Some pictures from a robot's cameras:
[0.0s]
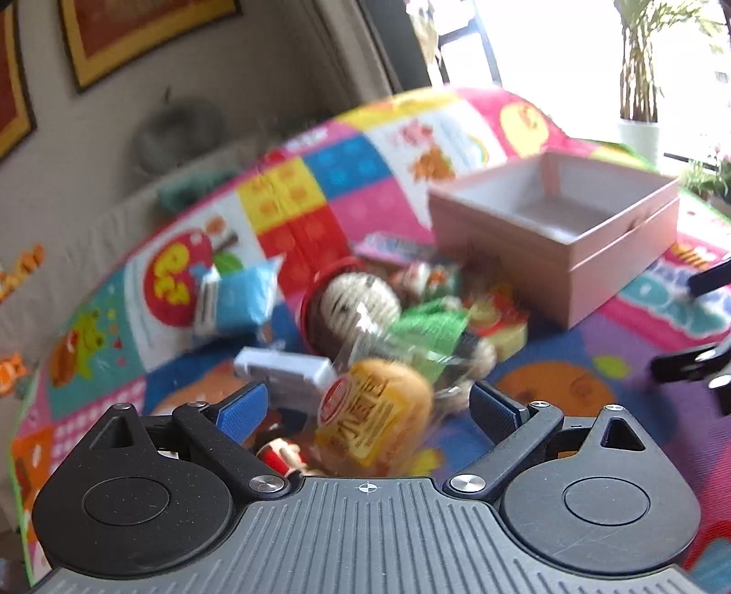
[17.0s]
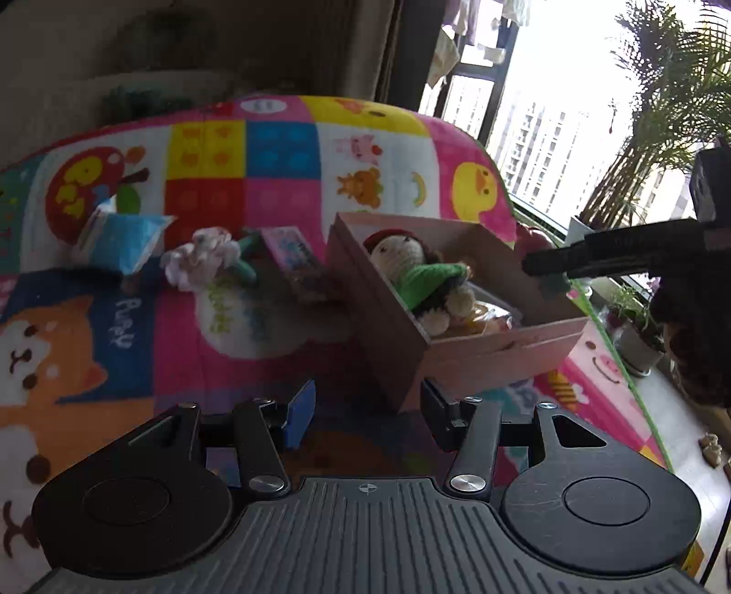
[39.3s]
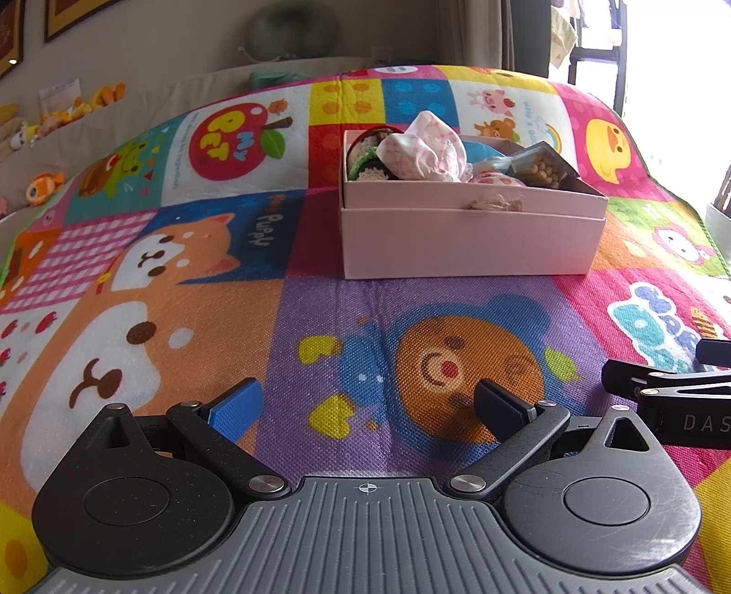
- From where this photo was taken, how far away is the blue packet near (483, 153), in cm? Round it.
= 26
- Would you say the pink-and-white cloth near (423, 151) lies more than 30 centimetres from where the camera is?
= no
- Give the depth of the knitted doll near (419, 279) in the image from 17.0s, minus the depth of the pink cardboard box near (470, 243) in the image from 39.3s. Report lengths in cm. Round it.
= 5
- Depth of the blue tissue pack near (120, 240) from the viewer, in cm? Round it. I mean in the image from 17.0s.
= 25
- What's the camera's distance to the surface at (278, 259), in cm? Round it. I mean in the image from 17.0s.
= 32
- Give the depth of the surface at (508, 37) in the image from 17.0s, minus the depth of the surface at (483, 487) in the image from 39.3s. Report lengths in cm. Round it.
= 184
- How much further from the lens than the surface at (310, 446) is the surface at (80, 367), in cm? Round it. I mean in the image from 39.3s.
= 3
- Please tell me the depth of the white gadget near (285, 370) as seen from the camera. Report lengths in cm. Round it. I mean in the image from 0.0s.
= 20
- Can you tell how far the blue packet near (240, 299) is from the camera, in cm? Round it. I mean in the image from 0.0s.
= 31
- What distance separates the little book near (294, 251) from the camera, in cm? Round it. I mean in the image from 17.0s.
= 34
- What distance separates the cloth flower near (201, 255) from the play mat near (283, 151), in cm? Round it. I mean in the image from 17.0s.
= 19
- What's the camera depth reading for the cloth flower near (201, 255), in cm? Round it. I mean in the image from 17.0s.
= 29
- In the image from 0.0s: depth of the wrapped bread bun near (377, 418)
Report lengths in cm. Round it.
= 15
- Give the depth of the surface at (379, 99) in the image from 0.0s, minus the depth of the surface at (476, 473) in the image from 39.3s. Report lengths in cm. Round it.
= 70
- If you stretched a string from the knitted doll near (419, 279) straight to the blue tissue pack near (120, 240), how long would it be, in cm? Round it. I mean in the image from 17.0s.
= 27
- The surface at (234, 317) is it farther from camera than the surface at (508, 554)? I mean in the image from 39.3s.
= yes
